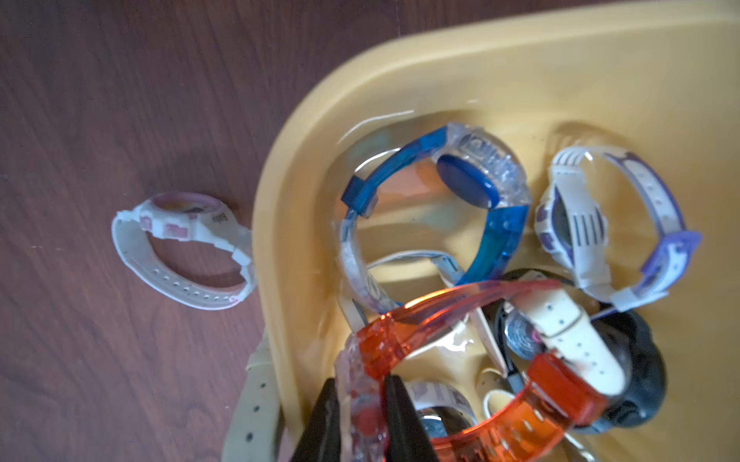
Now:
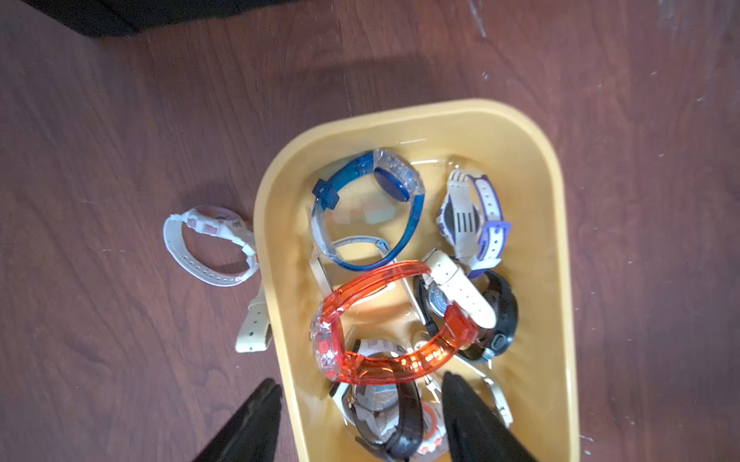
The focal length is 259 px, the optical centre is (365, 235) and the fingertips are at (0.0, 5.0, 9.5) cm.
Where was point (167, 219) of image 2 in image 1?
[115, 216]
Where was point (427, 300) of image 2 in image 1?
[506, 335]
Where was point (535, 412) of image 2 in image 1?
out of view
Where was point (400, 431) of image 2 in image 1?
out of view
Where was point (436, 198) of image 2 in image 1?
[533, 190]
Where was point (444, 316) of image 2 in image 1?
[531, 363]
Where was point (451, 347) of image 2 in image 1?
[557, 422]
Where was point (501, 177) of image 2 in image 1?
[661, 156]
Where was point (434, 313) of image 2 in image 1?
[516, 354]
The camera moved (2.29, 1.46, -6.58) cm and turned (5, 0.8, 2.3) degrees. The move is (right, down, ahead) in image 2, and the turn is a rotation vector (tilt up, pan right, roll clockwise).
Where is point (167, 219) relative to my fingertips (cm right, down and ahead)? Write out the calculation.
In image 1: (115, 216)
Lens distortion: small
With the camera's turn undone = (115, 216) rotated by (-5, -0.8, -2.3) degrees = (108, 249)
Shift in x = 108 − 167 = -59 px
Pixels from centre = 108 − 365 = -257 px
Depth = (focal length × move right − pixels from centre × move ahead) / shift = (259 × 2.29 − (-257) × (-6.58)) / (-59) = (593.11 − 1691.06) / (-59) = -1097.95 / (-59) = 18.6 cm
Right of the camera = (x − centre x) × depth / focal length = (167 − 365) × 18.6 / 259 = -14.2 cm
Down from the camera = (y − centre y) × depth / focal length = (219 − 235) × 18.6 / 259 = -1.1 cm
Offset = (right, down, depth) − fingertips = (-14.2, -1.1, 18.6) − (0.0, 5.0, 9.5) = (-14.2, -6.1, 9.1) cm
Between the fingers? no
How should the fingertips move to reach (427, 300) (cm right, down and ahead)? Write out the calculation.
In image 1: (506, 335)
Lens distortion: small
With the camera's turn undone = (506, 335) rotated by (-5, -0.8, -2.3) degrees = (511, 355)
Shift in x = 511 − 427 = 84 px
Pixels from centre = 511 − 365 = 146 px
Depth = (focal length × move right − pixels from centre × move ahead) / shift = (259 × 2.29 − 146 × (-6.58)) / 84 = (593.11 − (-960.68)) / 84 = 1553.79 / 84 = 18.5 cm
Right of the camera ≈ 4.4 cm
Down from the camera ≈ 4.4 cm
Offset = (right, down, depth) − fingertips = (4.4, 4.4, 18.5) − (0.0, 5.0, 9.5) = (4.4, -0.6, 9.0) cm
Between the fingers? no
